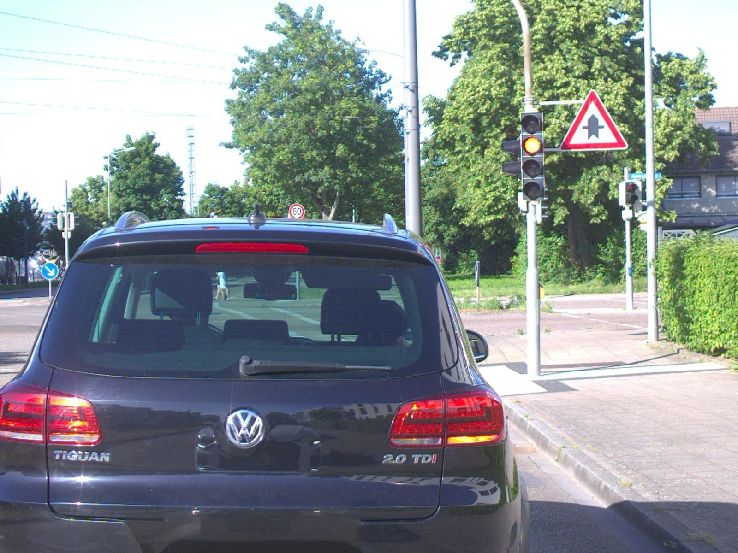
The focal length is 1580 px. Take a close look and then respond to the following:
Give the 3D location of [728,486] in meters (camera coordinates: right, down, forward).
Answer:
(2.25, 1.31, 9.95)

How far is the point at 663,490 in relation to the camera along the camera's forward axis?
9.88 meters

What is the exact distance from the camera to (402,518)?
4.64 metres

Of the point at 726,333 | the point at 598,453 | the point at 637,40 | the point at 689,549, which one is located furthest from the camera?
the point at 637,40

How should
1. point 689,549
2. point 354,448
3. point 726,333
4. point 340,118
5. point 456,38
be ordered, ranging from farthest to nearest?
point 340,118, point 456,38, point 726,333, point 689,549, point 354,448

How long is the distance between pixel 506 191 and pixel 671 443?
37.2 m

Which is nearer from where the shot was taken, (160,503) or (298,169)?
(160,503)

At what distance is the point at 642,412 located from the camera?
47.5 ft

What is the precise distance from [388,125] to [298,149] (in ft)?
13.4

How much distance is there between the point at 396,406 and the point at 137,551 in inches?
34.4

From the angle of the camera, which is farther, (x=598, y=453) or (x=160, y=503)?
(x=598, y=453)

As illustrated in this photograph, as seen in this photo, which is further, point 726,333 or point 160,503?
point 726,333

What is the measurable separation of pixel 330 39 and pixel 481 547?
2433 inches

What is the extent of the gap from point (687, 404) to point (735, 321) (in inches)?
197

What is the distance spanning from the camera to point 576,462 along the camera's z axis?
38.5 ft

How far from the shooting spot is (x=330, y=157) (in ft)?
222

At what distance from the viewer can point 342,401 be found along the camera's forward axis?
470 cm

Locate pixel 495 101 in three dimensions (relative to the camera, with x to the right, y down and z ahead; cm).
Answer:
(391, -538, 4888)

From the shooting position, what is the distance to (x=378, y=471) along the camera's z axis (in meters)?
4.66

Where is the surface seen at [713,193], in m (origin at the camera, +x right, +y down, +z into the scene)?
(15.51, -3.73, 71.37)

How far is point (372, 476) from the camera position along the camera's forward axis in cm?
473

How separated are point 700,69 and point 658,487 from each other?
41709mm

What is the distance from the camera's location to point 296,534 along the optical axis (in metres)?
4.66
